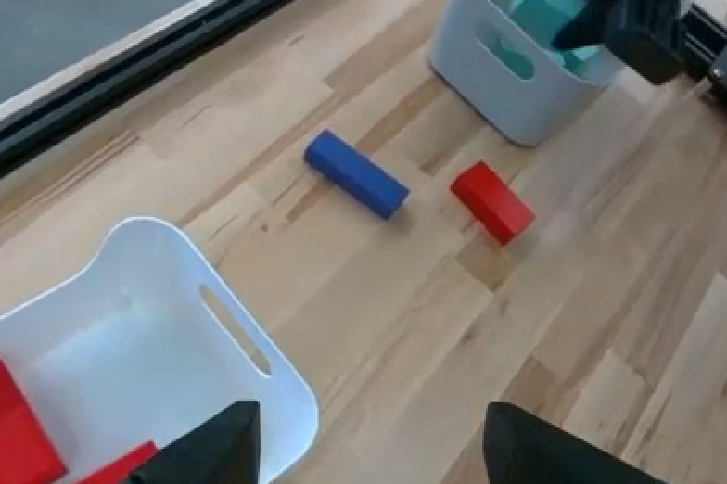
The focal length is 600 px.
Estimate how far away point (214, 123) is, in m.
0.419
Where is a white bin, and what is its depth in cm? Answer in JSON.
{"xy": [529, 106], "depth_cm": 45.9}
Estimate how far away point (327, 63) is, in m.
0.472
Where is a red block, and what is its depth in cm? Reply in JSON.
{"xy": [483, 191], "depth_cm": 44.2}
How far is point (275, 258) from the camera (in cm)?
39.1
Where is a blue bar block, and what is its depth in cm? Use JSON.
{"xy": [334, 158], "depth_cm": 41.8}
